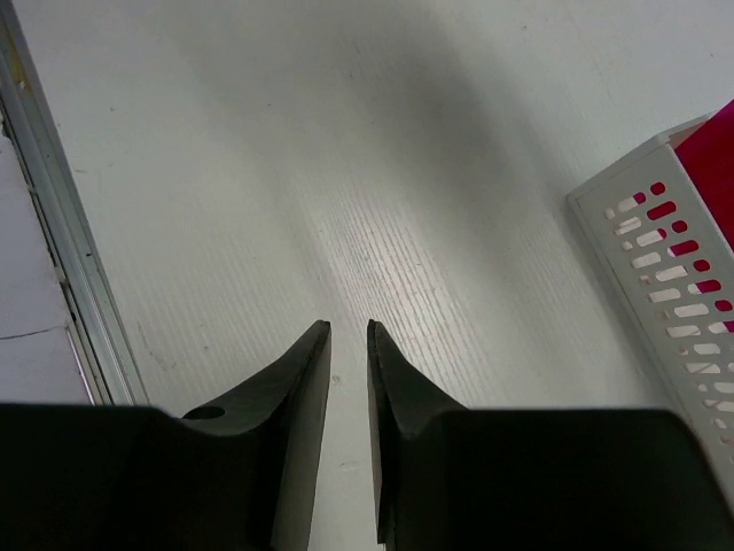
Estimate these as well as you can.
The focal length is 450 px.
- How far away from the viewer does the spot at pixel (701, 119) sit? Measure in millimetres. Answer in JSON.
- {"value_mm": 233}
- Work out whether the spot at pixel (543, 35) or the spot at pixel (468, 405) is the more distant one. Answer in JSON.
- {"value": "spot at pixel (543, 35)"}
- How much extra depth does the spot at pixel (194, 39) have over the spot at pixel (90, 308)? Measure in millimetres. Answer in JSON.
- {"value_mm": 41}
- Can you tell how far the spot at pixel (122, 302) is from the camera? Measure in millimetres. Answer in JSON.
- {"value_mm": 272}
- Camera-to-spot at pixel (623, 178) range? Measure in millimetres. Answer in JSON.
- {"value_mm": 265}
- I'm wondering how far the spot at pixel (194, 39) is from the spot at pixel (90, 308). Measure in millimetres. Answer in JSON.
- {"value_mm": 195}
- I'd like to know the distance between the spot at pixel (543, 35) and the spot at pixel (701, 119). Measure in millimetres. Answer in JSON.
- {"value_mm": 158}
